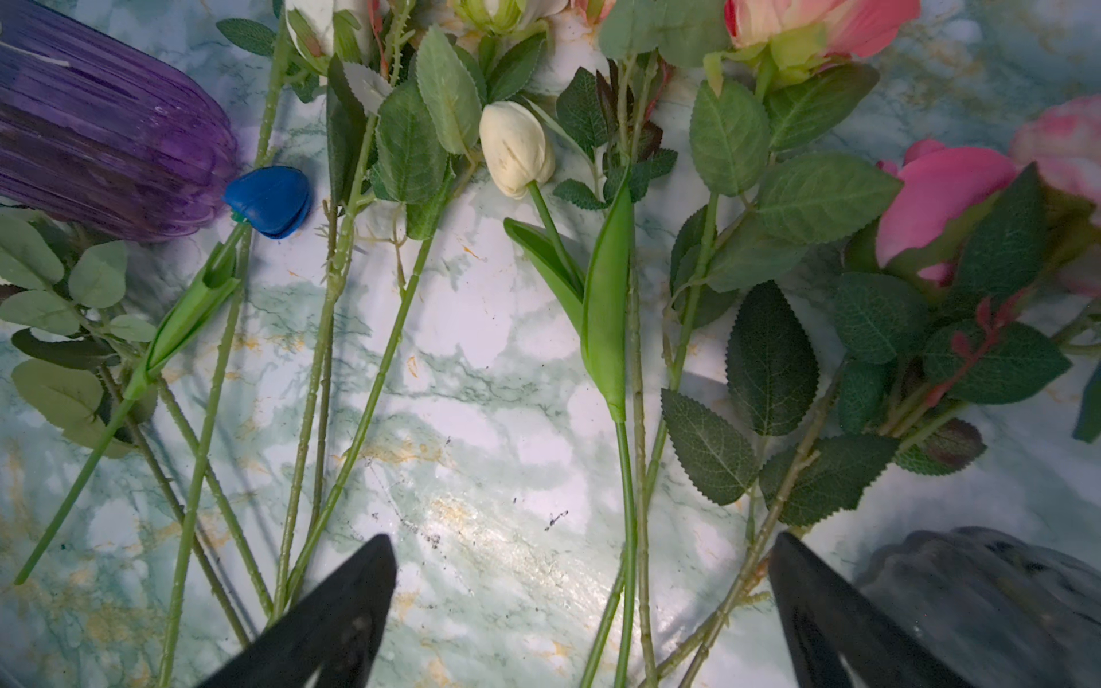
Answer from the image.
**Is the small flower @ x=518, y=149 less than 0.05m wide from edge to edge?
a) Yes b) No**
a

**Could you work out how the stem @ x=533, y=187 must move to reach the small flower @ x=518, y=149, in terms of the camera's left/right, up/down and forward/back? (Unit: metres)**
left: 0.007m / up: 0.015m / back: 0.009m

